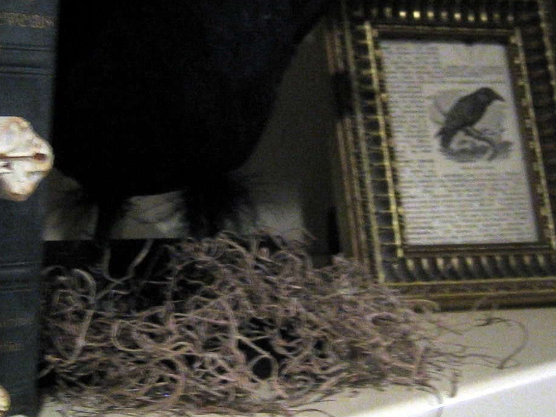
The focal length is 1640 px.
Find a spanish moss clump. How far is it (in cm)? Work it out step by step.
Location: (229, 336)
Opposite edges: (43, 340), (500, 361)
Apparent span = sqrt((500 - 43)^2 + (361 - 340)^2) = 457 px
Actual span: about 16.7 cm
Depth = focal length * actual span / apparent span = 1640 * 16.7 / 457 = 59.9 cm
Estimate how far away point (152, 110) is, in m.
0.59
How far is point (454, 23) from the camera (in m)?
0.79
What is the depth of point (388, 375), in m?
0.60
